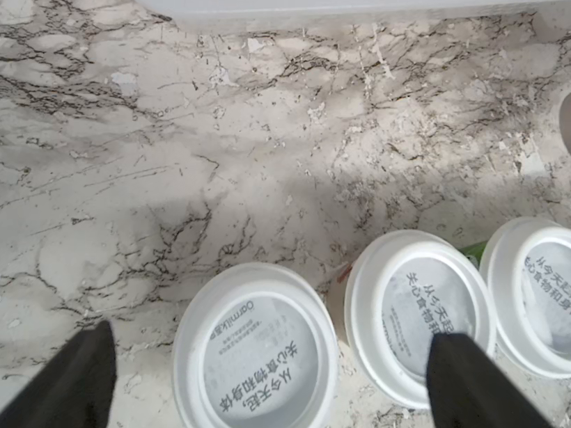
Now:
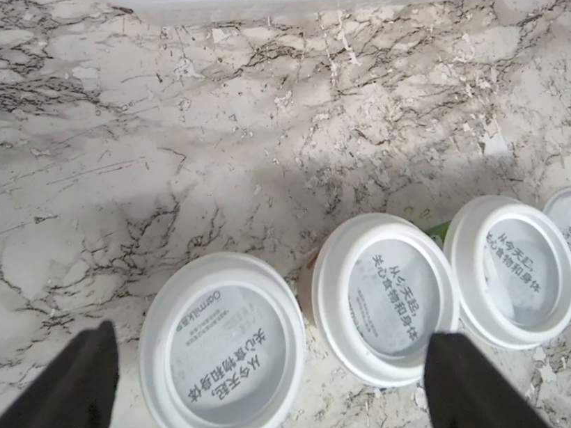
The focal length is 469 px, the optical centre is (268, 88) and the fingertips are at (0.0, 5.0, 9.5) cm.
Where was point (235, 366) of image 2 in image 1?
[266, 377]
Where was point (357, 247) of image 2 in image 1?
[391, 264]
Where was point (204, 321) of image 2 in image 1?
[237, 331]
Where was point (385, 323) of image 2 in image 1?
[418, 343]
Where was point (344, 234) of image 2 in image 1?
[378, 251]
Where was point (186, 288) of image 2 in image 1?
[220, 297]
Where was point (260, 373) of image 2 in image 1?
[292, 386]
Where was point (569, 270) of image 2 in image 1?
out of view
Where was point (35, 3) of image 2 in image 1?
[78, 9]
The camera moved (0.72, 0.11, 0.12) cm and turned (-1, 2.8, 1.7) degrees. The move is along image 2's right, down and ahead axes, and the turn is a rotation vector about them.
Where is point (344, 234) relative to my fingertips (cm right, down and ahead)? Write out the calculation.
Same point in image 1: (378, 251)
Lens distortion: small
With the camera's turn undone = (378, 251) rotated by (1, -2.8, -1.7) degrees = (358, 237)
Shift in x = 358 - 344 = 14 px
Pixels from centre = 358 - 268 = 90 px
Depth = (focal length × move right - pixels from centre × move ahead) / shift = (469 × 0.72 - 90 × 0.12) / 14 = (337.68 - 10.8) / 14 = 326.88 / 14 = 23.3 cm
Right of the camera ≈ 3.8 cm
Down from the camera ≈ 6.9 cm
Offset = (right, down, depth) - fingertips = (3.8, 6.9, 23.3) - (0.0, 5.0, 9.5) = (3.8, 1.9, 13.8) cm
If I closed now, would that point be between the fingertips? no
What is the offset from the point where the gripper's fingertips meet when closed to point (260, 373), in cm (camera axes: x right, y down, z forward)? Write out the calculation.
Same point in image 1: (292, 386)
Lens distortion: small
With the camera's turn undone = (292, 386) rotated by (1, -2.8, -1.7) degrees = (278, 374)
Shift in x = 278 - 260 = 18 px
Pixels from centre = 278 - 268 = 10 px
Depth = (focal length × move right - pixels from centre × move ahead) / shift = (469 × 0.72 - 10 × 0.12) / 18 = (337.68 - 1.2) / 18 = 336.48 / 18 = 18.7 cm
Right of the camera ≈ -0.3 cm
Down from the camera ≈ 10.7 cm
Offset = (right, down, depth) - fingertips = (-0.3, 10.7, 18.7) - (0.0, 5.0, 9.5) = (-0.3, 5.7, 9.2) cm
If I closed now, would that point be between the fingertips? no
